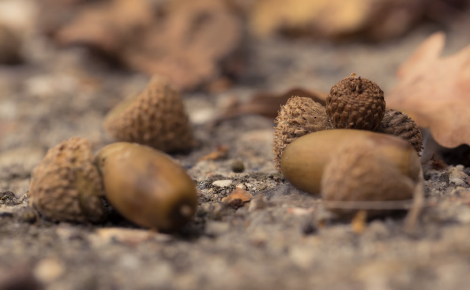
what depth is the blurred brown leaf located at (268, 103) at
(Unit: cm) 20.9
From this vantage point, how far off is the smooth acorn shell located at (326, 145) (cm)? 14.6
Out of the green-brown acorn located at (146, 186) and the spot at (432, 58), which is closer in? green-brown acorn located at (146, 186)
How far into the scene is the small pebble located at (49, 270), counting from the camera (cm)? 12.6
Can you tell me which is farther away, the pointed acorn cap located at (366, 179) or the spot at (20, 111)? spot at (20, 111)
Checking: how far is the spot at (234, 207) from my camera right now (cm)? 15.3
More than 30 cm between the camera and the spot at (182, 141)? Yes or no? no
